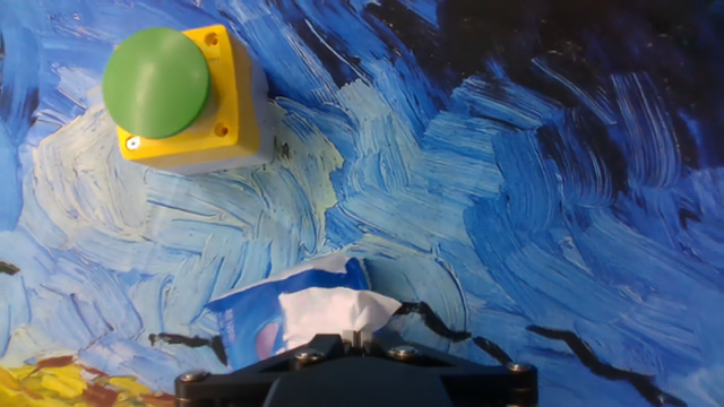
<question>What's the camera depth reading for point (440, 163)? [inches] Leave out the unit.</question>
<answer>12.8</answer>
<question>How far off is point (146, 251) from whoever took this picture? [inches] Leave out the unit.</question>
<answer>13.7</answer>
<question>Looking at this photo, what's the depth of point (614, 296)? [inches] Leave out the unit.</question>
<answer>11.9</answer>
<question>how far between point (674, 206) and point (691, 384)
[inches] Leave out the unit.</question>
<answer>4.0</answer>
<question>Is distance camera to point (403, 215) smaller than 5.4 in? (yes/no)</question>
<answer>no</answer>
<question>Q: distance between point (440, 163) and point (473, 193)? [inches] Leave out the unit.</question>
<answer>1.1</answer>
